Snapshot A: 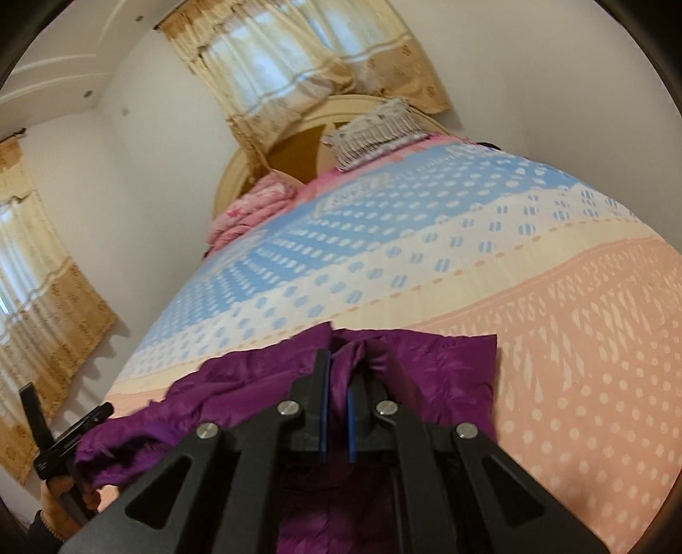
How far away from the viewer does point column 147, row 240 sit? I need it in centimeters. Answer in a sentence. It's 188 centimetres away.
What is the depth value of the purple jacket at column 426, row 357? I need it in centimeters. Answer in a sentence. It's about 21 centimetres away.
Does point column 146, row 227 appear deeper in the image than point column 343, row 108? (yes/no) yes
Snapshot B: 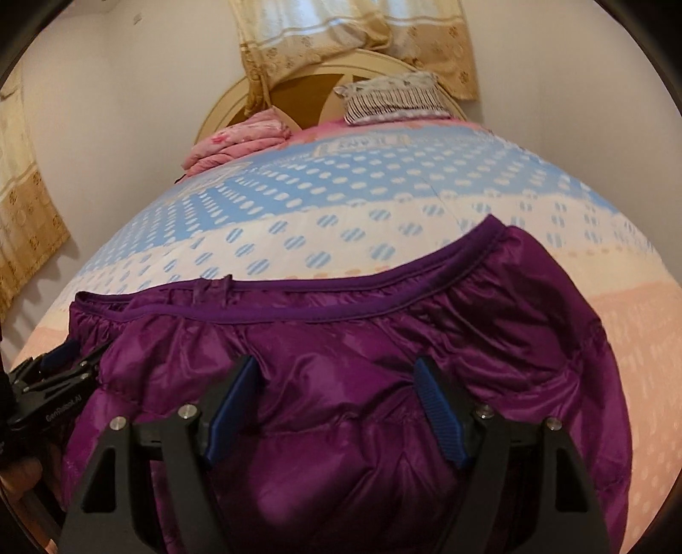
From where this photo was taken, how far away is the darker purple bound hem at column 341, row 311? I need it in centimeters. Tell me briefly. 13 centimetres.
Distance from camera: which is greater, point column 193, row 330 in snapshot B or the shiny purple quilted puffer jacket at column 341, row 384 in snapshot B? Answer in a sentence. Point column 193, row 330 in snapshot B is farther.
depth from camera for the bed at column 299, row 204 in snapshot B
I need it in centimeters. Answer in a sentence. It's about 40 centimetres away.
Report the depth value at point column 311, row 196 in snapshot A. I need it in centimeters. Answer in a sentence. I'd estimate 126 centimetres.
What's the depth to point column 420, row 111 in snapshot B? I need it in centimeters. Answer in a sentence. I'd estimate 105 centimetres.
